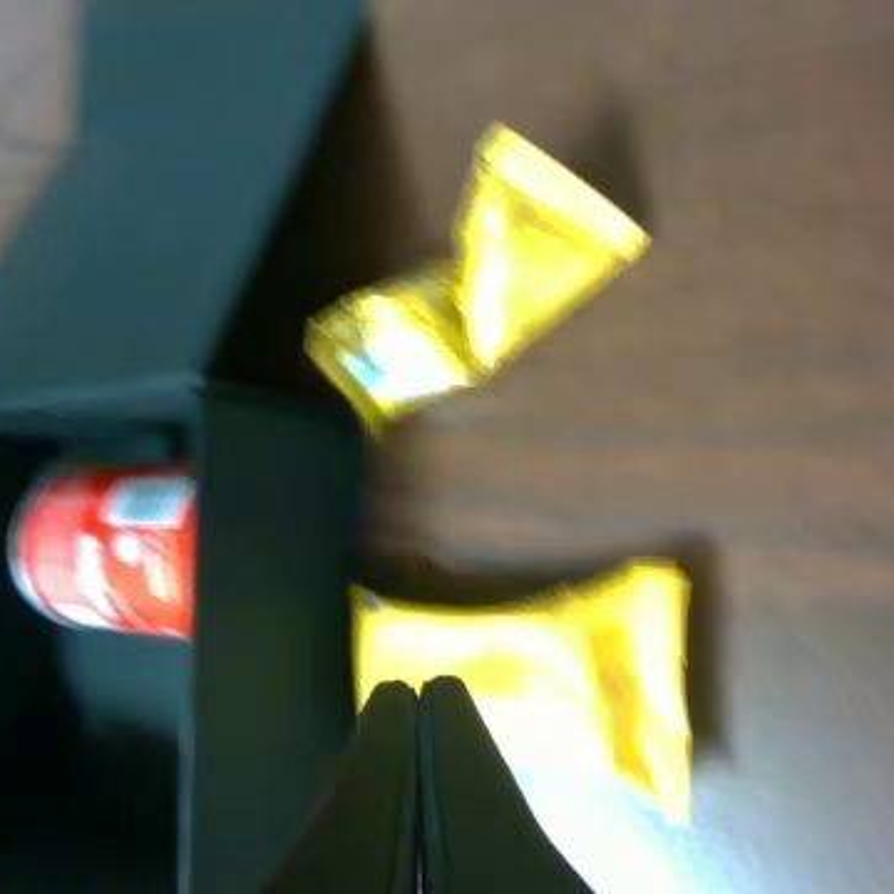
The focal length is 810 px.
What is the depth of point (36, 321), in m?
0.322
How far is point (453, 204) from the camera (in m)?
0.291
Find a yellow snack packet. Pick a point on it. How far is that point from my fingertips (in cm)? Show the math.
Where the fingertips would meet: at (405, 739), depth ≈ 9.5 cm
Yellow snack packet: at (410, 338), depth ≈ 25.8 cm
Forward = object depth - fingertip depth = 25.8 - 9.5 = 16.3 cm
Right of the fingertips ≈ 0.1 cm
Down from the fingertips ≈ -6.8 cm
Total distance = √(forward² + right² + down²) = √(16.3² + 0.1² + (-6.8)²) = 17.7 cm
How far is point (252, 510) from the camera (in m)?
0.255
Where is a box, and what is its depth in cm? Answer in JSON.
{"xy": [108, 758], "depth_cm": 37.3}
